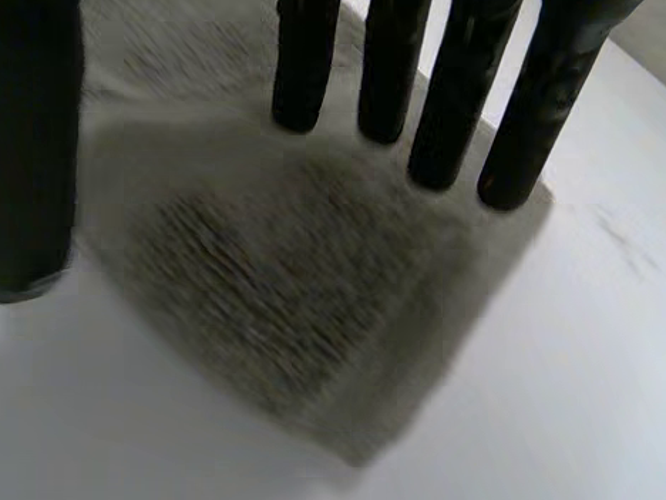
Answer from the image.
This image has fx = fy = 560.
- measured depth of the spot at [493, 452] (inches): 6.2
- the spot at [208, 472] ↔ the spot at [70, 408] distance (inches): 1.2
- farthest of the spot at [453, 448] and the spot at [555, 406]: spot at [555, 406]
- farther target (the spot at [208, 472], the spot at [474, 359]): spot at [474, 359]
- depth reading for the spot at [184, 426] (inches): 4.7
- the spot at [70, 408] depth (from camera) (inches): 4.3
